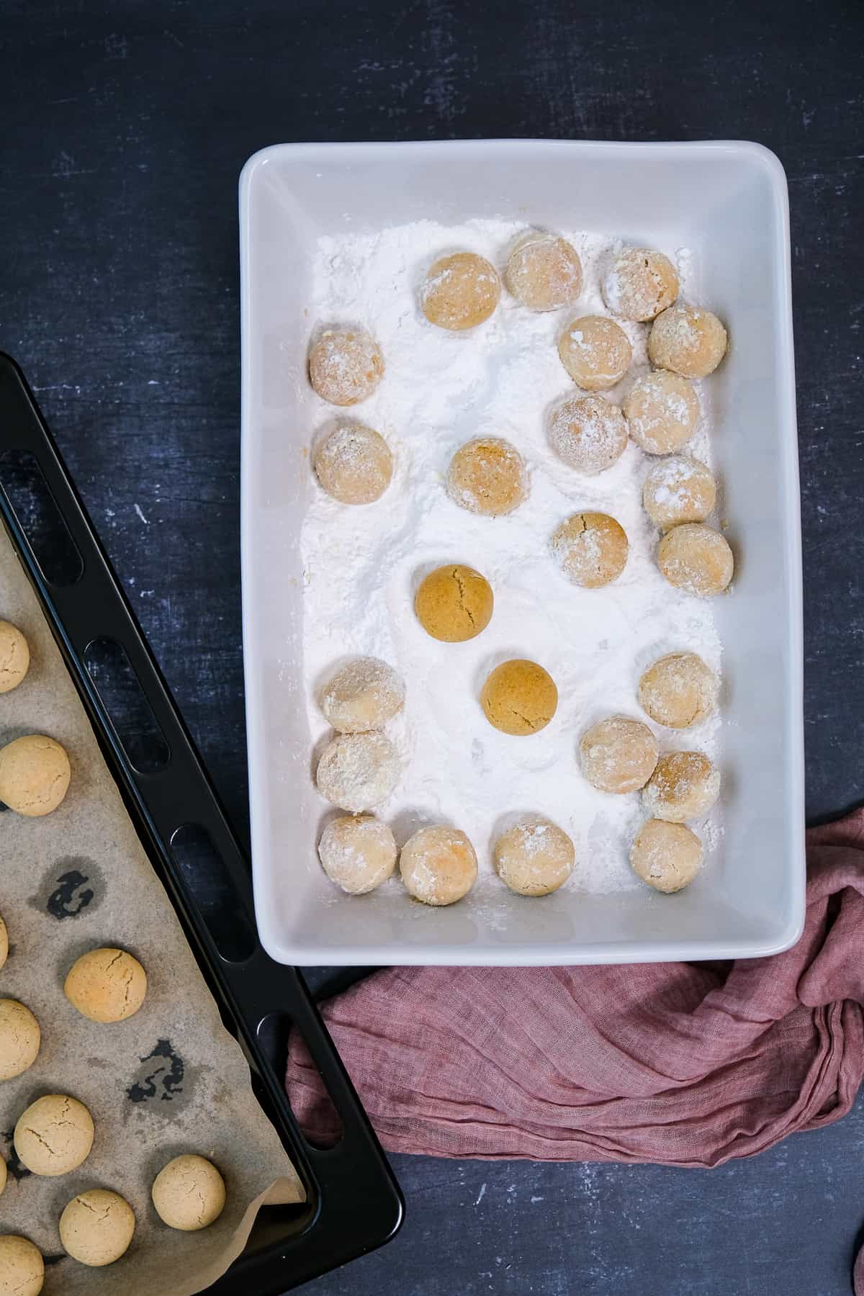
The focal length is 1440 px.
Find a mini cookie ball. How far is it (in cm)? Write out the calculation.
Position in the image: (588, 433)
Opposite edges: (552, 411), (621, 455)
Apparent span = √((621 - 552)² + (455 - 411)²) = 82 px
True span ≈ 3.4 cm
Depth = focal length · true span / apparent span = 1440 · 3.4 / 82 = 59.7 cm
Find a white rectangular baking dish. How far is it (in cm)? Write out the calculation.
Position in the image: (758, 516)
Opposite edges: (518, 140), (551, 963)
Apparent span = √((551 - 518)² + (963 - 140)²) = 824 px
True span ≈ 33.7 cm
Depth = focal length · true span / apparent span = 1440 · 33.7 / 824 = 58.9 cm
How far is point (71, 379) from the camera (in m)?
0.65
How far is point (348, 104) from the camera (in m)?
0.65
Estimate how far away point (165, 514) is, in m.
0.64
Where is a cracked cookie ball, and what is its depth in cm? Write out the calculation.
Position in the image: (106, 985)
Opposite edges: (64, 985), (145, 985)
Apparent span = 145 - 64 = 81 px
True span ≈ 3.4 cm
Depth = focal length · true span / apparent span = 1440 · 3.4 / 81 = 60.4 cm
